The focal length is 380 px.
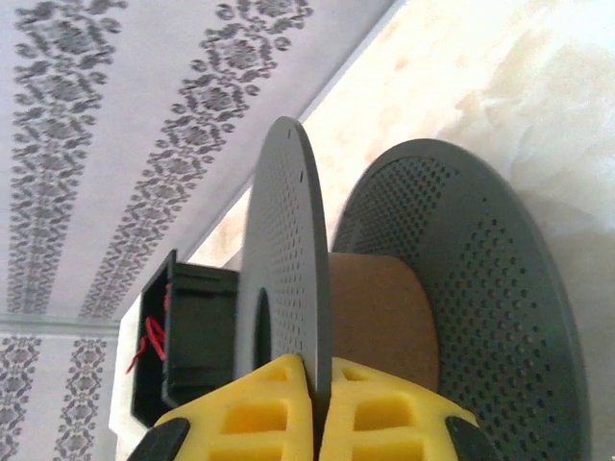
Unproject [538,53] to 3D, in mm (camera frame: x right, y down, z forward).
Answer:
(114, -89, 184)

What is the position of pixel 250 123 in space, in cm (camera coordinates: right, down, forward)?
(-6.4, -12.4, 42.3)

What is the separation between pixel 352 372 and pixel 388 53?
0.864ft

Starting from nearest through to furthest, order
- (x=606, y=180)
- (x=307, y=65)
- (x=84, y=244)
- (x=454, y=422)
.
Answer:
(x=454, y=422)
(x=606, y=180)
(x=307, y=65)
(x=84, y=244)

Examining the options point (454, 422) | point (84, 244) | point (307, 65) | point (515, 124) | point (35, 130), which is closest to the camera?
point (454, 422)

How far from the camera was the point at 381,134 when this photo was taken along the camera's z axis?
27.0cm

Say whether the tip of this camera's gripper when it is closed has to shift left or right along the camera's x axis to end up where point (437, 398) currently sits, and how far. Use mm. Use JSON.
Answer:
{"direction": "right", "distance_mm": 24}

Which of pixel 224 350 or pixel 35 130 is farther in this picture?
pixel 35 130

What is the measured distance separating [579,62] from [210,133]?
1.158 feet

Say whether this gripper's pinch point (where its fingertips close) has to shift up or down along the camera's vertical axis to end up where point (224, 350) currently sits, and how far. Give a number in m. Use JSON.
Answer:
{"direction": "down", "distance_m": 0.078}

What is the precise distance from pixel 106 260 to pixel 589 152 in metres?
0.697

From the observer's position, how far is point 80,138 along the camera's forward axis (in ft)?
1.367

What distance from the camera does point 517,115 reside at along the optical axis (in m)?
0.187

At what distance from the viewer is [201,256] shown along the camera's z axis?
544mm

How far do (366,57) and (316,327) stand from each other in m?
0.278

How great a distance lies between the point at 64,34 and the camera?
1.037ft

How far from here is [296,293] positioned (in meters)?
0.103

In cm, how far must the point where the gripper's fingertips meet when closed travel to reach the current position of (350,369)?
1.5

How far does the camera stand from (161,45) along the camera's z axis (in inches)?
13.16

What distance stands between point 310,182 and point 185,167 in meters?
0.414

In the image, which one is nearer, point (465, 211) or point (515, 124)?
point (465, 211)

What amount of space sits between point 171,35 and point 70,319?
789 millimetres

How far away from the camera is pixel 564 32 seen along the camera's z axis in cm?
17.6

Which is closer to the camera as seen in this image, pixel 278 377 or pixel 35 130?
pixel 278 377

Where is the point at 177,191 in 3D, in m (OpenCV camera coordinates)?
(-0.179, -0.059, 0.517)

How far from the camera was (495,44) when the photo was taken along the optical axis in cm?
20.6

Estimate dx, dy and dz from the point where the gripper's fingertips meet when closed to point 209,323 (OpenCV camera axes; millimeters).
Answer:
(-97, 52, 280)
